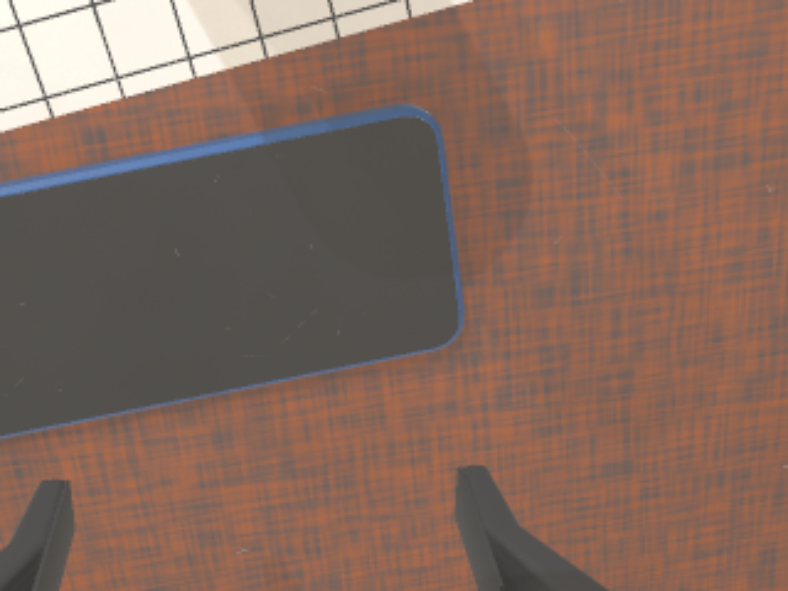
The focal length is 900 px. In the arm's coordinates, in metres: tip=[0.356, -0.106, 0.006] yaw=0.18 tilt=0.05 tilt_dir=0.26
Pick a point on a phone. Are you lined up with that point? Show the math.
Phone: pixel (178, 272)
Where the gripper would land: (244, 291)
Error right in the image: about -0.018 m
Error up in the image: about 0.006 m
Image right, in the arm's axes = (cos(yaw), sin(yaw)) = (cos(0.18), sin(0.18)) = (0.984, 0.179)
Image up, in the arm's axes = (-sin(yaw), cos(yaw)) = (-0.179, 0.984)
Move = error right * image right + error up * image up = -0.018 * (0.984, 0.179) + 0.006 * (-0.179, 0.984) = (-0.019, 0.003) m
New position = tip + move = (0.356, -0.106) + (-0.019, 0.003) = (0.337, -0.103) m
Distance to move = sqrt((-0.019)^2 + 0.003^2) = 0.019 m
Lined up (within 0.02 m)? 0.019 < 0.02, so yes
